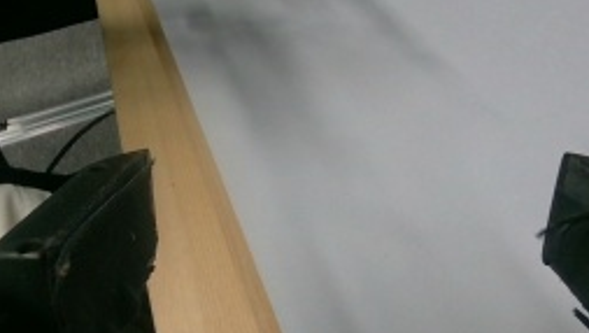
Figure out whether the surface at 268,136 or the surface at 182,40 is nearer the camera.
That's the surface at 268,136.
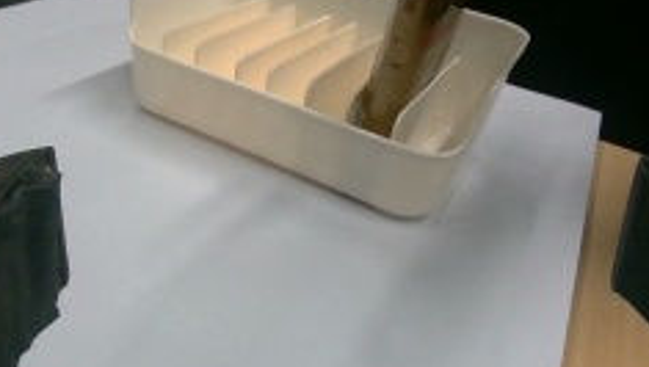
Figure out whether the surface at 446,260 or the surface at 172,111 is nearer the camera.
That's the surface at 446,260.
